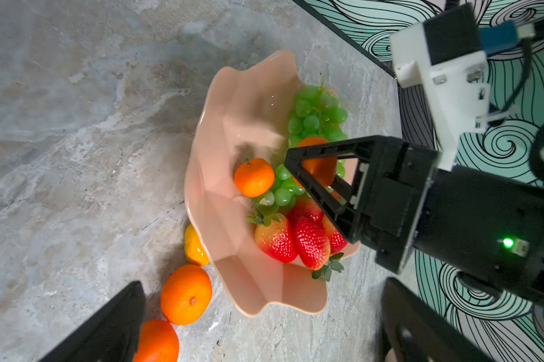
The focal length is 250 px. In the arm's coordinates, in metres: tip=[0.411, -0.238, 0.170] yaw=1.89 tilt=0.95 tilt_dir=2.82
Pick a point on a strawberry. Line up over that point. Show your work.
Strawberry: pixel (273, 237)
Where the gripper would land: (141, 249)
Gap right in the image ≈ 0.113 m
Gap up in the image ≈ 0.006 m
Image right, in the arm's axes = (cos(yaw), sin(yaw)) = (cos(1.89), sin(1.89)) = (-0.314, 0.949)
Image up, in the arm's axes = (-sin(yaw), cos(yaw)) = (-0.949, -0.314)
Move = gap right × image right + gap up × image up = 0.113 × (-0.314, 0.949) + 0.006 × (-0.949, -0.314) = (-0.041, 0.105) m
New position = tip + move = (0.411, -0.238) + (-0.041, 0.105) = (0.370, -0.133) m
Distance to move = √((-0.041)² + 0.105²) = 0.113 m
Lined up to begin with (within 0.02 m)? 0.113 ≥ 0.02, so no
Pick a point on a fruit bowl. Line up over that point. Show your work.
Fruit bowl: pixel (241, 128)
Where the gripper would land: (141, 249)
Gap right in the image ≈ 0.089 m
Gap up in the image ≈ 0.116 m
Image right, in the arm's axes = (cos(yaw), sin(yaw)) = (cos(1.89), sin(1.89)) = (-0.314, 0.949)
Image up, in the arm's axes = (-sin(yaw), cos(yaw)) = (-0.949, -0.314)
Move = gap right × image right + gap up × image up = 0.089 × (-0.314, 0.949) + 0.116 × (-0.949, -0.314) = (-0.138, 0.048) m
New position = tip + move = (0.411, -0.238) + (-0.138, 0.048) = (0.273, -0.190) m
Distance to move = √((-0.138)² + 0.048²) = 0.146 m
Lined up to begin with (within 0.02 m)? 0.146 ≥ 0.02, so no
